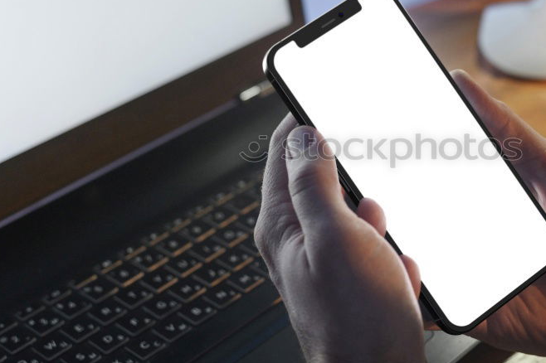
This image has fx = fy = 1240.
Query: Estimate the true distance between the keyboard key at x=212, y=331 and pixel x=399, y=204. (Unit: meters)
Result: Roughly 0.11 meters.
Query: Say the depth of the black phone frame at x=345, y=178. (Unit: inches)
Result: Estimated at 22 inches.
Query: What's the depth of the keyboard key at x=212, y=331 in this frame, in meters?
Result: It's 0.57 meters away.
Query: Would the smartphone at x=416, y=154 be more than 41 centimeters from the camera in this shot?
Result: yes
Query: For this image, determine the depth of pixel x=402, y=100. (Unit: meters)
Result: The depth is 0.58 meters.
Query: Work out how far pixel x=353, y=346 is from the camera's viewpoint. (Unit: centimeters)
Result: Close to 50 centimeters.
